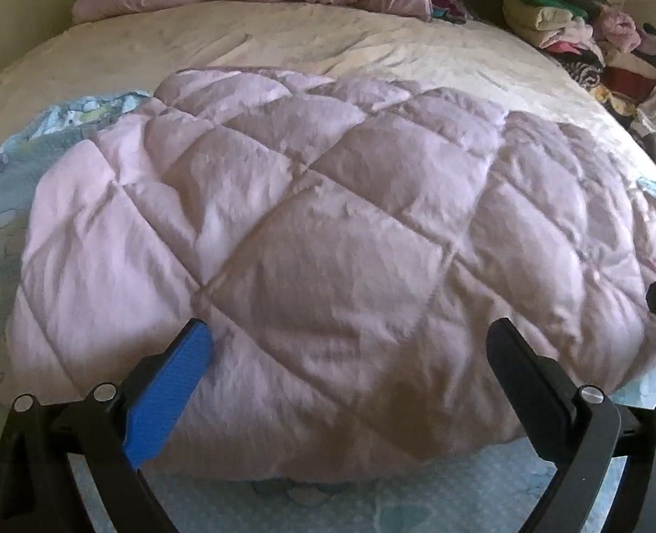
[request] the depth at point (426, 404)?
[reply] 4.3 in.
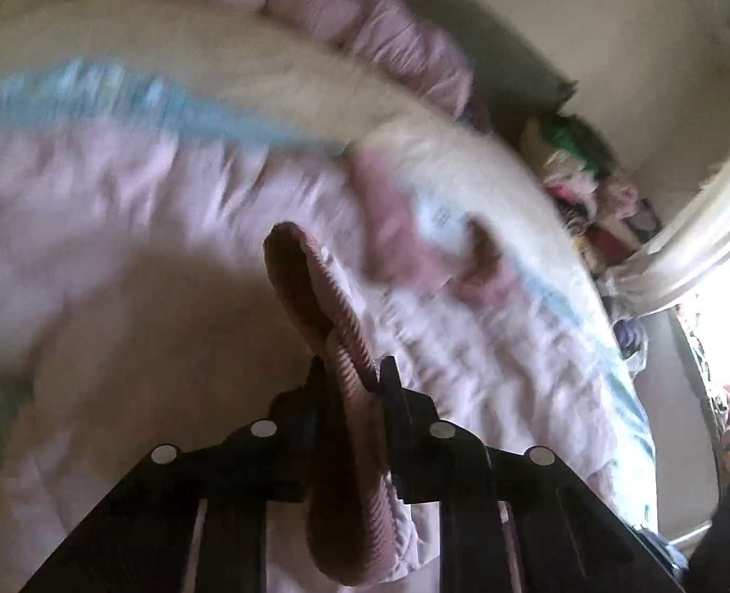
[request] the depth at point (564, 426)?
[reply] 11.3 in.
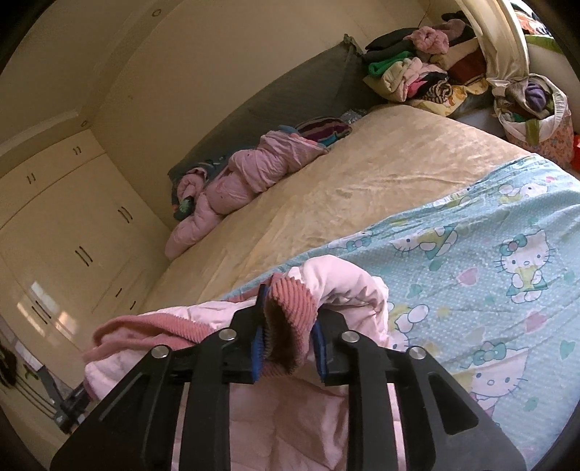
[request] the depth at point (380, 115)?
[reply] 41.8 in.
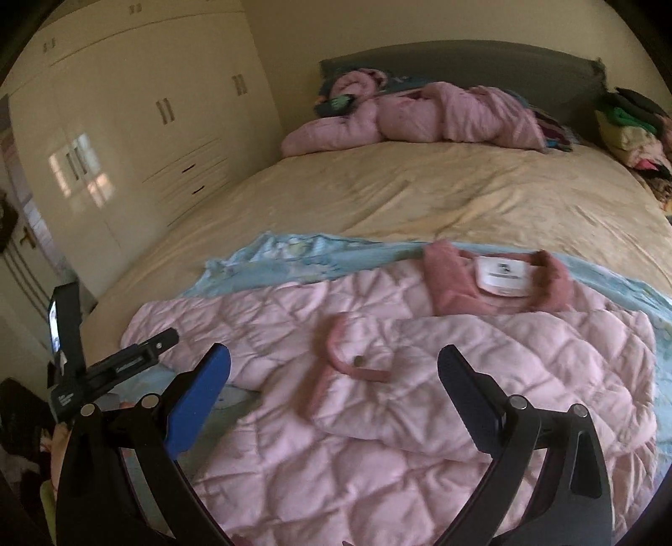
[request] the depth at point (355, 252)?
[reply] 17.5 in.
